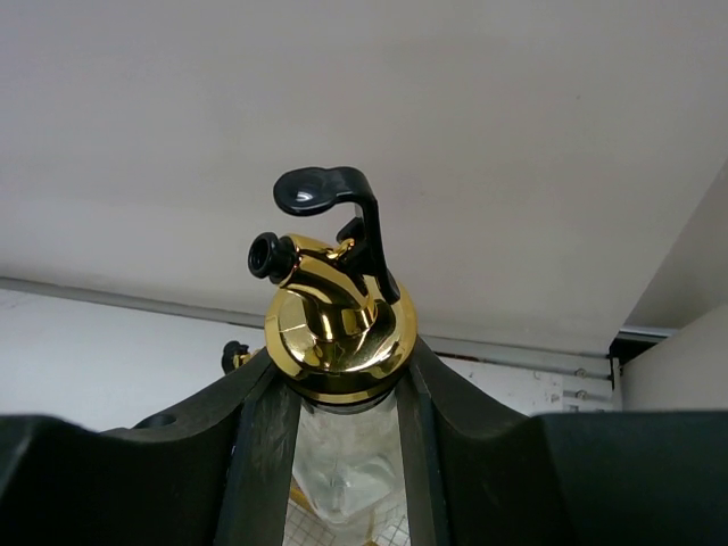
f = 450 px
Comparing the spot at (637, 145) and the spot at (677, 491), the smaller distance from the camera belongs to the spot at (677, 491).
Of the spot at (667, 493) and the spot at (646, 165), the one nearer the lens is the spot at (667, 493).
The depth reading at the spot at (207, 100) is sixteen inches.
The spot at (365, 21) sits twelve inches from the camera.
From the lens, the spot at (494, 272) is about nineteen inches away.
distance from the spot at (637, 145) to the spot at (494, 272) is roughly eight inches
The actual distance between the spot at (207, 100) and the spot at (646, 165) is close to fifteen inches.
